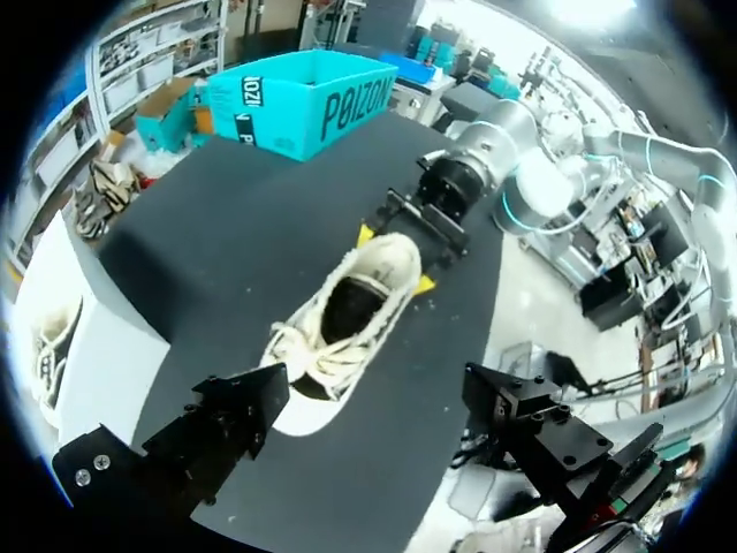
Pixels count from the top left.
Query: i need the depth for the shoe at [346, 317]
Result: It's 22.3 cm away.
Query: I'd like the distance from the camera to the shoebox at [302, 101].
Result: Roughly 29.1 cm from the viewpoint.
Query: What's the z-distance of the surface at [325, 402] from the camera?
Result: The camera is 20.0 cm from the surface at [325, 402].
Query: Determine the distance from the shoe at [346, 317] to the surface at [426, 461].
Result: 20.6 cm
Query: Give the depth of the surface at [196, 301] relative to the camera.
Result: Its depth is about 24.3 cm.
